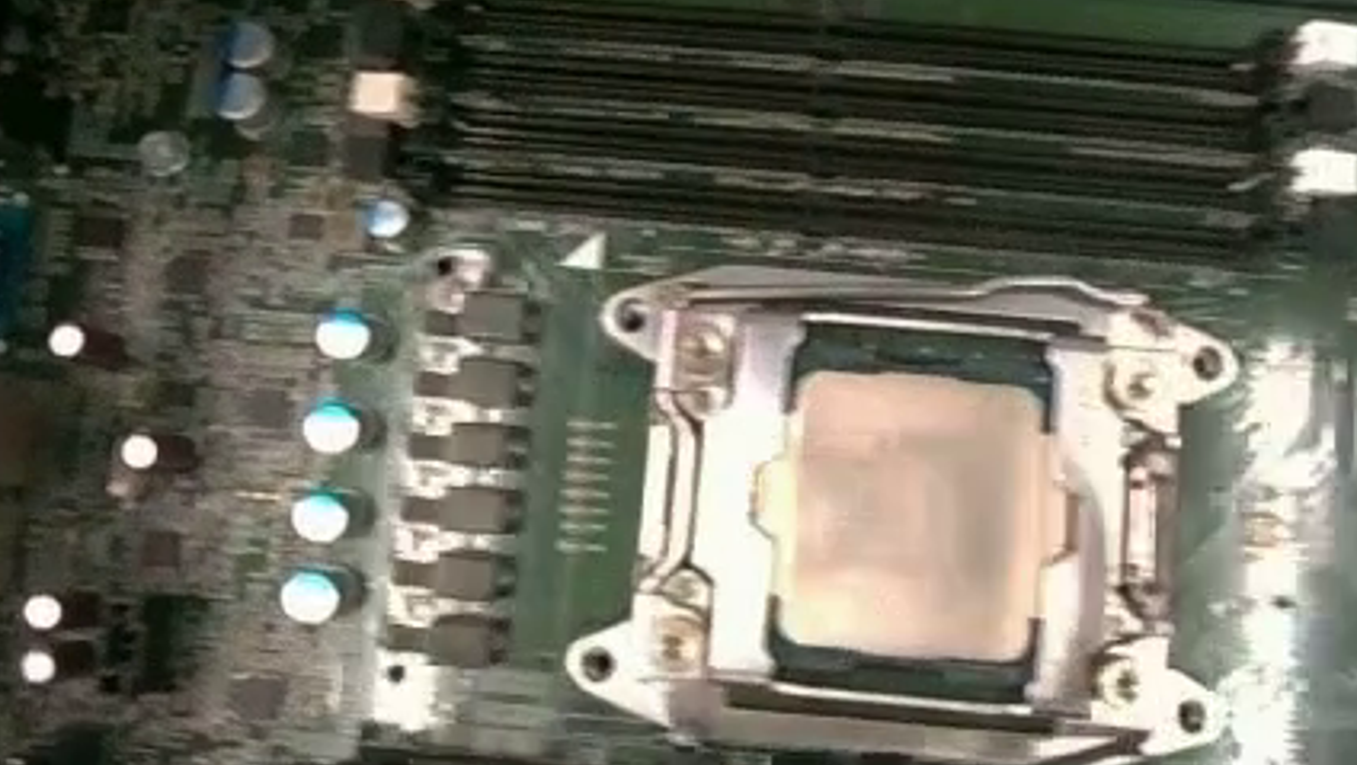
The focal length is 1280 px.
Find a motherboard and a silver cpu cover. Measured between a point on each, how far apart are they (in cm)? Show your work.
Motherboard: at (584, 379), depth ~ 20.7 cm
Silver cpu cover: at (910, 484), depth ~ 19.7 cm
Gap across the image ~ 5.4 cm
Depth gap = 20.7 - 19.7 = 1.0 cm
Straight-line distance = sqrt(gap across the image**2 + depth gap**2) = sqrt(5.4**2 + 1.0**2) = 5.5 cm
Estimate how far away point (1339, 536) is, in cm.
20.4
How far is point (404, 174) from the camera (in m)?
0.201
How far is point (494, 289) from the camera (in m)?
0.209
